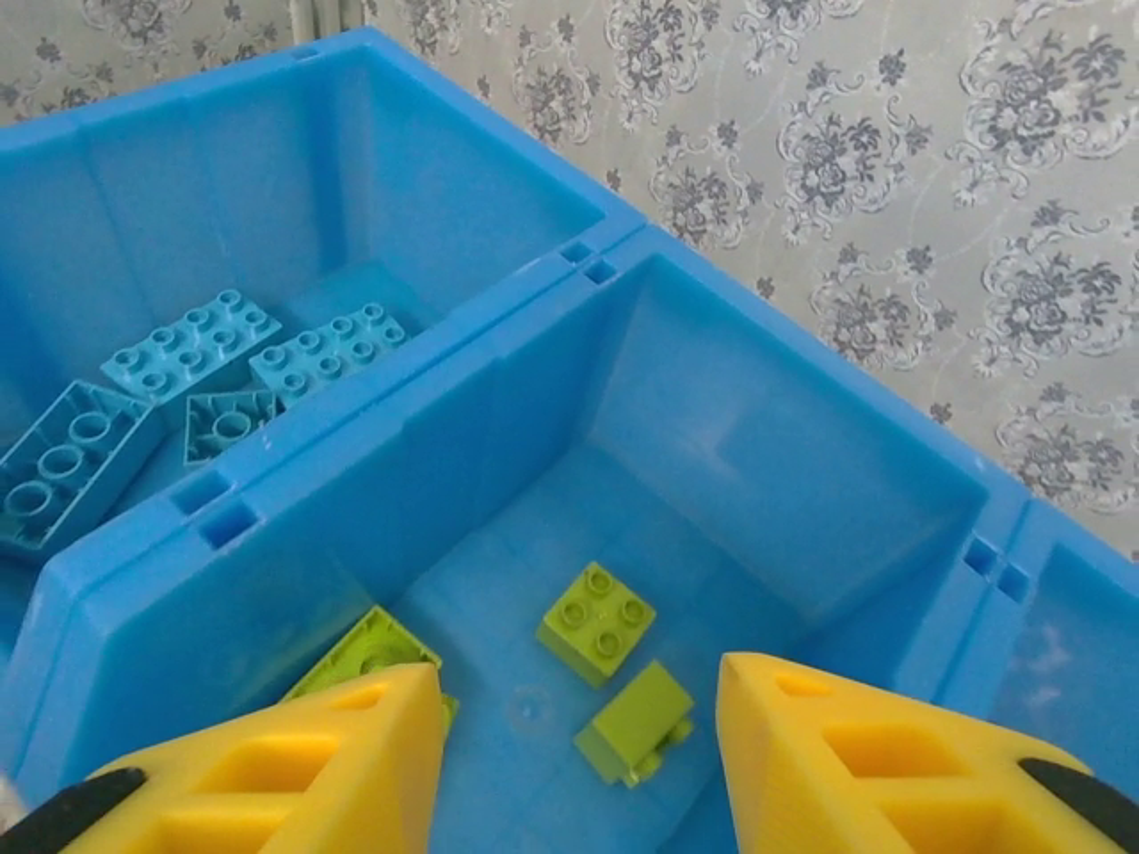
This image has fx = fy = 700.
Prompt: What's the grasp width for the lime green brick at (598, 618)?
(A) 1.2 inches
(B) 3.7 inches
(C) 2.1 inches
(D) 0.7 inches
Response: (A)

Prompt: The blue brick at (80, 454) — depth?
(A) 4.7 inches
(B) 9.7 inches
(C) 20.1 inches
Response: (B)

